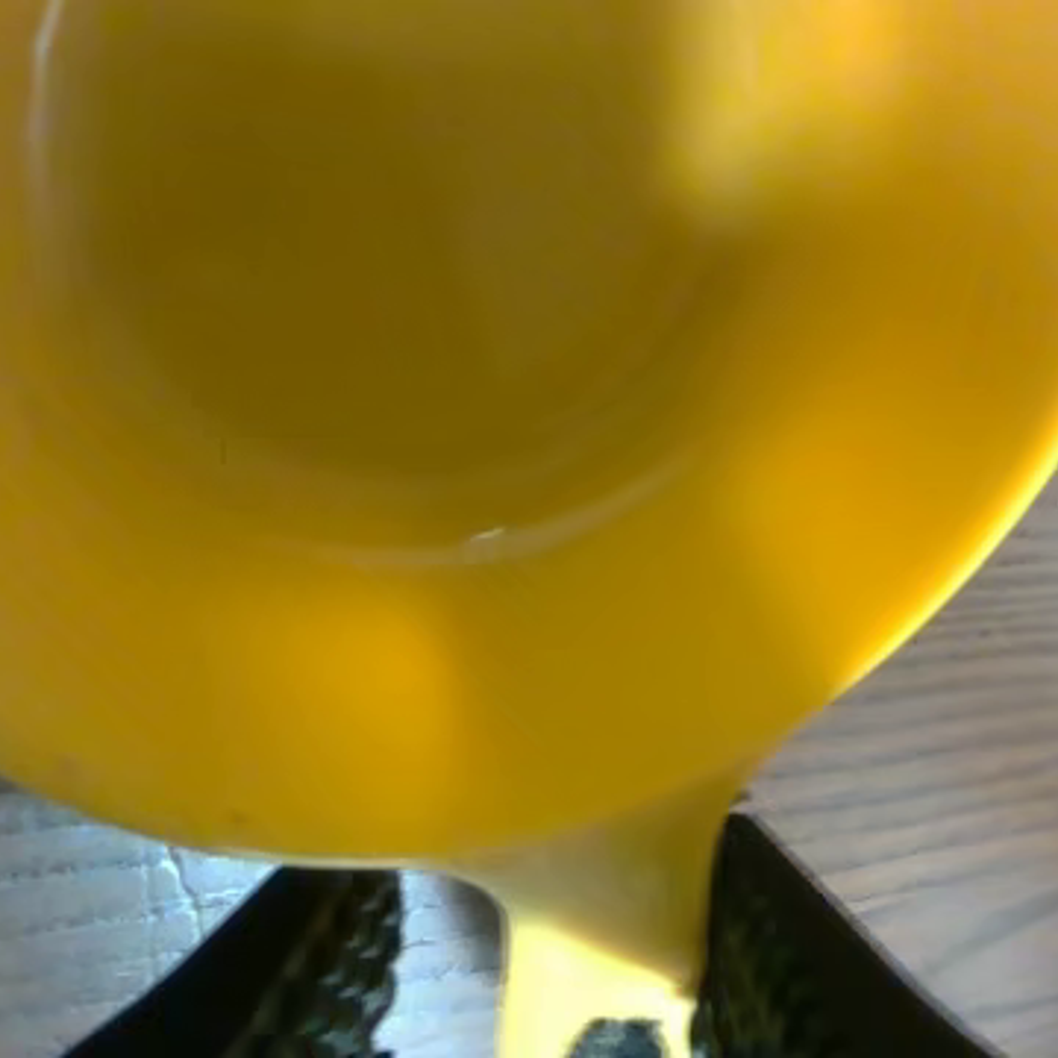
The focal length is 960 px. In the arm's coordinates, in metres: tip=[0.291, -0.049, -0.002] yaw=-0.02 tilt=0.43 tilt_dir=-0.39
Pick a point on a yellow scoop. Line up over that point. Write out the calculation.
Yellow scoop: at (386, 395)
Where the gripper would land: (536, 868)
Offset right in the picture ≈ -0.008 m
Offset up in the picture ≈ 0.049 m
Picture right, in the arm's axes = (cos(yaw), sin(yaw)) = (cos(-0.02), sin(-0.02)) = (1.000, -0.020)
Picture up, in the arm's axes = (-sin(yaw), cos(yaw)) = (0.020, 1.000)
Move = offset right × picture right + offset up × picture up = -0.008 × (1.000, -0.020) + 0.049 × (0.020, 1.000) = (-0.007, 0.049) m
Target = tip + move = (0.291, -0.049) + (-0.007, 0.049) = (0.284, 0.000) m
Distance to move = √((-0.007)² + 0.049²) = 0.049 m
Lined up before the move (within 0.02 m)? 0.049 ≥ 0.02, so no
